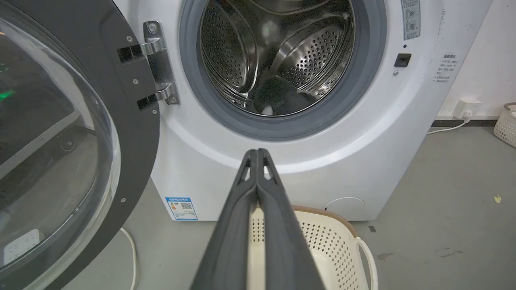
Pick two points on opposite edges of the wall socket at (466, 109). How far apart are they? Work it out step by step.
Real size ≈ 10.8 cm
Endpoints: (462, 118), (472, 97)
Apparent size = √((472 − 462)² + (118 − 97)²) = 23 px
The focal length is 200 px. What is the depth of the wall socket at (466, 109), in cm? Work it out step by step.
Distance from the camera = focal length × real size ÷ apparent size = 200 × 10.8 ÷ 23 = 93.9 cm
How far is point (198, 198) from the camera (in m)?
0.526
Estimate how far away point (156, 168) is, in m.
0.464
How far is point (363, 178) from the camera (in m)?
0.468
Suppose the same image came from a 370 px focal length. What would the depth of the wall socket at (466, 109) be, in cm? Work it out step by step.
Distance from the camera = focal length × real size ÷ apparent size = 370 × 10.8 ÷ 23 = 173.7 cm
